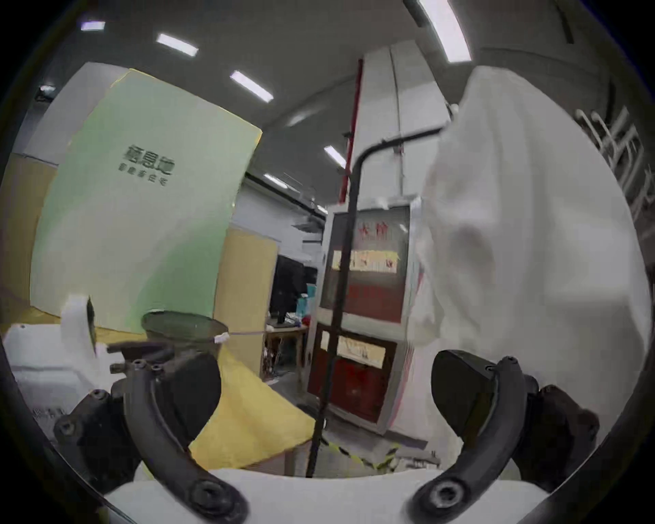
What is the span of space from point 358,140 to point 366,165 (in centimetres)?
45.1

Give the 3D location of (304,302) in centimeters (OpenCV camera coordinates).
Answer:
(-23.9, 41.3, 196.4)

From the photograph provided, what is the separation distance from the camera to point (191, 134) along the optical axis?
75.7cm

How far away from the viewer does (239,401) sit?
0.450m

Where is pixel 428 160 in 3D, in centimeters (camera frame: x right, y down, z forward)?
(81.0, -81.8, 128.0)

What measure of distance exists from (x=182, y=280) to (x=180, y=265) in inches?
2.82

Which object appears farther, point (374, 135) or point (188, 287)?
point (374, 135)

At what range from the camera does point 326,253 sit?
53.74 inches

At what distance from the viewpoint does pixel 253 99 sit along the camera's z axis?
314.8cm

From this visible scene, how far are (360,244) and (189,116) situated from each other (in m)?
1.349

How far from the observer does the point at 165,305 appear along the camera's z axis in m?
0.709

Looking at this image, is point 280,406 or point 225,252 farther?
point 225,252

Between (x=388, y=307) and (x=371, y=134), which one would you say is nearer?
(x=388, y=307)

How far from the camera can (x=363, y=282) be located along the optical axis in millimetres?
1142

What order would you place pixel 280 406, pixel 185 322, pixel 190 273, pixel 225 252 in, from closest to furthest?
pixel 280 406
pixel 185 322
pixel 190 273
pixel 225 252

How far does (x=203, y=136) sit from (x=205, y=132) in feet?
0.099

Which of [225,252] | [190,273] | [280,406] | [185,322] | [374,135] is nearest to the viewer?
[280,406]

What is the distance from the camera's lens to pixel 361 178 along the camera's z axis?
1648 mm

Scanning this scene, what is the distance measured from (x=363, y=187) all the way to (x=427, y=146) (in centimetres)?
68.8

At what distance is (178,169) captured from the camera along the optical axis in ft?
2.429

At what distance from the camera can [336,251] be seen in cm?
131.8

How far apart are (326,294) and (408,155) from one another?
133.3cm

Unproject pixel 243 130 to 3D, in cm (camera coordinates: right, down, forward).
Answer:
(-55.9, -87.1, 101.1)
